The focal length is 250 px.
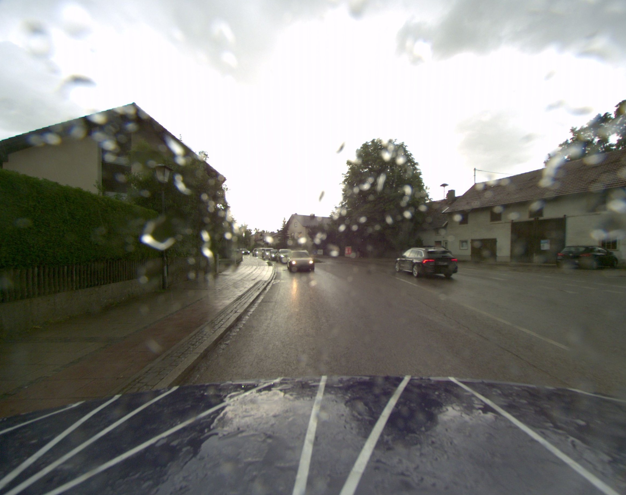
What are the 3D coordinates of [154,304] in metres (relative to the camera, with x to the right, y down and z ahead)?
(-4.34, 1.57, 6.99)

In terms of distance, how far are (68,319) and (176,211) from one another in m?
4.80

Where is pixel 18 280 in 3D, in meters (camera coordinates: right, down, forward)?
(-4.96, 0.57, 4.42)

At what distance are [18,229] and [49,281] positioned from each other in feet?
3.55

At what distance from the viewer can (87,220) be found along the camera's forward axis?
18.7 ft

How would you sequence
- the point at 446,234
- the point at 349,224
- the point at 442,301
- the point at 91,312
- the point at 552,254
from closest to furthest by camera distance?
the point at 91,312 < the point at 442,301 < the point at 552,254 < the point at 446,234 < the point at 349,224

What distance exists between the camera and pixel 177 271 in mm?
9594

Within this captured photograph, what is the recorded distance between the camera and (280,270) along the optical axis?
61.9ft

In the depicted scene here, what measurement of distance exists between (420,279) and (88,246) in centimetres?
1242

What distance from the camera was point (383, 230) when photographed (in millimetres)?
26961

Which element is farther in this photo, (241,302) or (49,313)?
(241,302)

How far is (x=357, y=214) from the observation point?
29.2m

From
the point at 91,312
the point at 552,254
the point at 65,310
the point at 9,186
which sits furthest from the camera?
the point at 552,254

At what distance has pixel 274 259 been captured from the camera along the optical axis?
32.7m

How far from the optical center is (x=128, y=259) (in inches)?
273

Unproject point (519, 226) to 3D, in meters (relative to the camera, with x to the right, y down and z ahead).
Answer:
(18.04, -1.80, 20.62)

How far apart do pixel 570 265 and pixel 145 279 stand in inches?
861

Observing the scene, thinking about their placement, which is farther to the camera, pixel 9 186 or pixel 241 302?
pixel 241 302

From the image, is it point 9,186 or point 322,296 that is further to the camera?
point 322,296

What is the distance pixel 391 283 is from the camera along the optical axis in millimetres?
11061

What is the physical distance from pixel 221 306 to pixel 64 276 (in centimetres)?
318

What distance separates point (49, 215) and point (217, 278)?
887 cm

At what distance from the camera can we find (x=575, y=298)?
6972 millimetres
